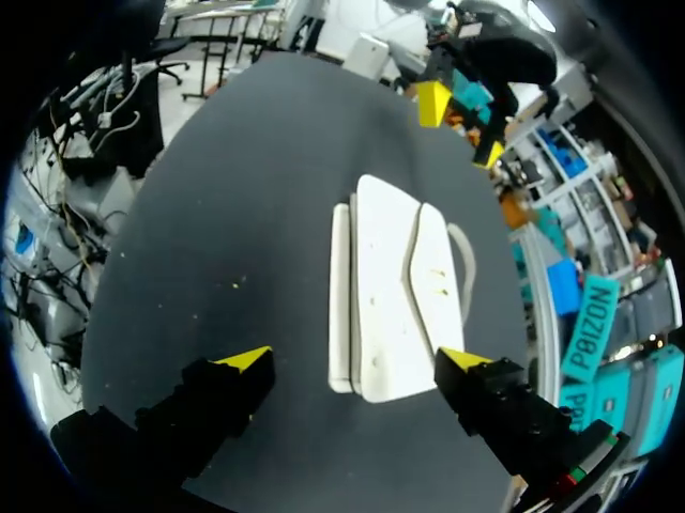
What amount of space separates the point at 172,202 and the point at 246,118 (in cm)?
16.7

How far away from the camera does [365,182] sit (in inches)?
8.19

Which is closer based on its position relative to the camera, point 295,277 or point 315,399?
point 315,399

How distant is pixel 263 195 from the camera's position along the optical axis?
219mm

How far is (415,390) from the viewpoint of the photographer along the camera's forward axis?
0.159 metres

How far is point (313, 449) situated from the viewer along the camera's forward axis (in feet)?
0.494

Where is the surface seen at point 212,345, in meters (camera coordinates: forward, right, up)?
(0.149, -0.114, -0.064)

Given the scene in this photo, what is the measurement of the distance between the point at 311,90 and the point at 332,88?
2.34 inches

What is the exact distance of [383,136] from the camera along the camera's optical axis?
36.6cm

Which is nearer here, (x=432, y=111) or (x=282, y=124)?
(x=432, y=111)

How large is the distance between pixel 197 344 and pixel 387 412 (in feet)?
0.619

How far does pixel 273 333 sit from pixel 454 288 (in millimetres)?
185

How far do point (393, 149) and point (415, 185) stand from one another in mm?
83

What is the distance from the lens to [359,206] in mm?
193

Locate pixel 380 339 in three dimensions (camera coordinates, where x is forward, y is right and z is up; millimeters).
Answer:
(159, 19, -53)

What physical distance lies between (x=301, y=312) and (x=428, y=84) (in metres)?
0.226

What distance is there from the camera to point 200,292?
0.159 meters

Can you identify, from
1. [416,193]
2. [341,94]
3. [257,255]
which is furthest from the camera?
[341,94]

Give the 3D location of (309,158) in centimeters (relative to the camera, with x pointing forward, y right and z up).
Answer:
(26.5, -5.7, 13.8)

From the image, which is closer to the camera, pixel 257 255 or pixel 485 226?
pixel 257 255

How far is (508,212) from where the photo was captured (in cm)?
178.9

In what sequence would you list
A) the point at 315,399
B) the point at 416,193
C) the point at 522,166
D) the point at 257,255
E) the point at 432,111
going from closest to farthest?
the point at 432,111
the point at 315,399
the point at 257,255
the point at 416,193
the point at 522,166

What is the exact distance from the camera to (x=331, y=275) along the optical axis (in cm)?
22.2
